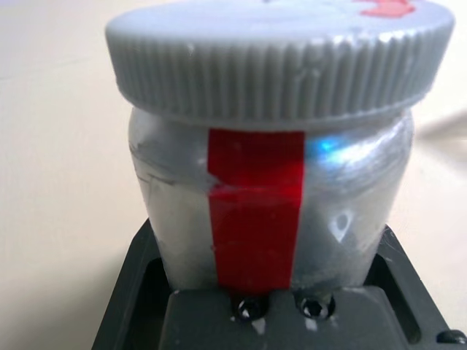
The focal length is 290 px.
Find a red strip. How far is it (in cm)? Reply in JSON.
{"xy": [257, 167], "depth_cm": 5.1}
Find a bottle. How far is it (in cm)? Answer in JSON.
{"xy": [271, 127], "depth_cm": 4.9}
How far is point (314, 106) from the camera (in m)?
0.047
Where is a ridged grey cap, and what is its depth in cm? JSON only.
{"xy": [278, 65], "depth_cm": 4.3}
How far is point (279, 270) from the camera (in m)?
0.061
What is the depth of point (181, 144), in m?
0.054
